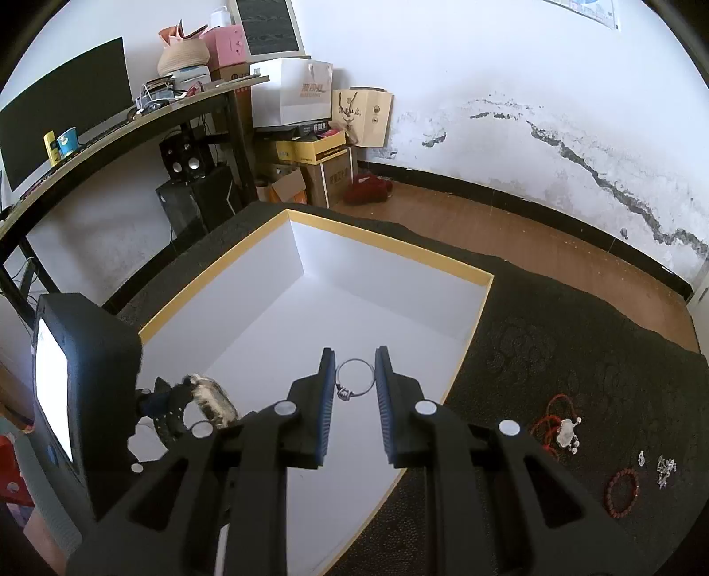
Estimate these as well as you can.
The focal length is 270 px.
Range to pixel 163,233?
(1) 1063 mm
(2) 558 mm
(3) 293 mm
(1)

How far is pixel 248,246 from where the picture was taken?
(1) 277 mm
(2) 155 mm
(1)

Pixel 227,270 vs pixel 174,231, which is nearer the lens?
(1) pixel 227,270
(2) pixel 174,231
(1)

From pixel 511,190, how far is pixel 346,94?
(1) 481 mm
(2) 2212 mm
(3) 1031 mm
(3)

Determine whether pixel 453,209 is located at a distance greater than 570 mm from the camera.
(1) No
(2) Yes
(2)

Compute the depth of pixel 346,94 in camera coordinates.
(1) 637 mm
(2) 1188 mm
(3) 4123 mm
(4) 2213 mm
(2)

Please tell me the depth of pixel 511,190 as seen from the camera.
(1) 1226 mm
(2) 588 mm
(1)

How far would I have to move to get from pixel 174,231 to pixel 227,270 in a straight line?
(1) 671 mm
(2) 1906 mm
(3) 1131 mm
(3)

